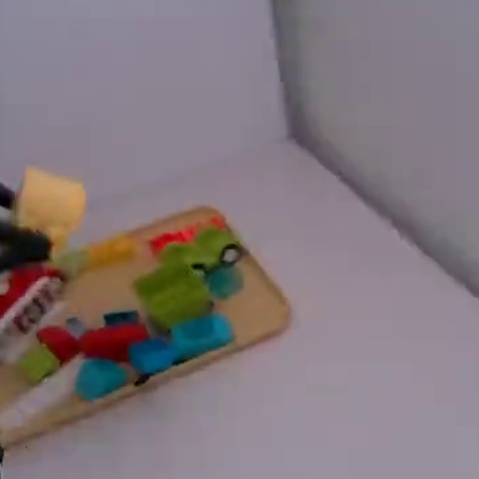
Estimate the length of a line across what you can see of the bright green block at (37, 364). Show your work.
Physical size ≈ 3.3 cm
Endpoints: (25, 377), (50, 352)
Size in the image = √((50 − 25)² + (377 − 352)²) = 35 px
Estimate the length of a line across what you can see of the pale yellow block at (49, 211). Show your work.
Physical size ≈ 3.3 cm
Endpoints: (16, 201), (79, 221)
Size in the image = √((79 − 16)² + (221 − 201)²) = 66 px
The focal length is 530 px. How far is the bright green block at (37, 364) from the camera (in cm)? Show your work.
Distance from the camera = focal length × physical size ÷ size in the image = 530 × 3.3 ÷ 35 = 50.0 cm
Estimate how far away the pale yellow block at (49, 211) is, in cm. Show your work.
Distance from the camera = focal length × physical size ÷ size in the image = 530 × 3.3 ÷ 66 = 26.5 cm
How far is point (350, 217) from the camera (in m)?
0.666
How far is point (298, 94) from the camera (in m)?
0.820
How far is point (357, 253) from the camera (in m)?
0.608
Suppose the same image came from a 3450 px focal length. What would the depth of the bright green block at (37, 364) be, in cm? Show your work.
Distance from the camera = focal length × physical size ÷ size in the image = 3450 × 3.3 ÷ 35 = 325.3 cm
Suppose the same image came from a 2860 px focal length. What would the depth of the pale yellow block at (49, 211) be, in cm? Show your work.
Distance from the camera = focal length × physical size ÷ size in the image = 2860 × 3.3 ÷ 66 = 143.0 cm
